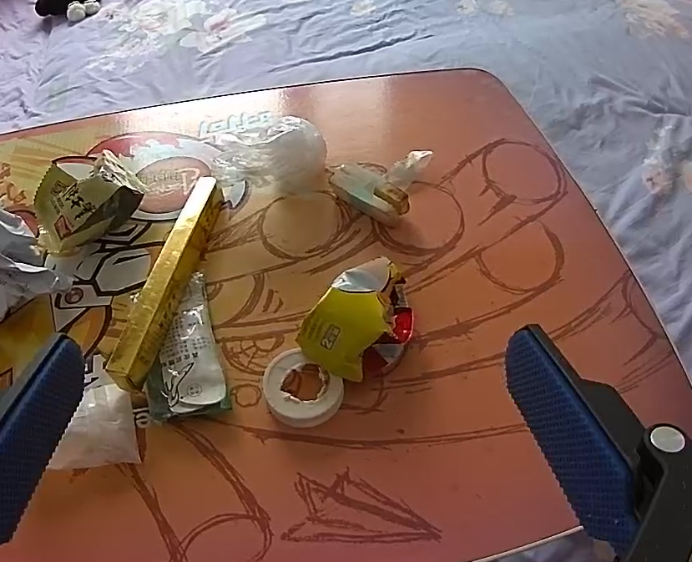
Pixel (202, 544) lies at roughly 209 mm from the camera.
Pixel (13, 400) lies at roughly 79 mm from the camera.
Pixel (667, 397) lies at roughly 243 mm from the camera.
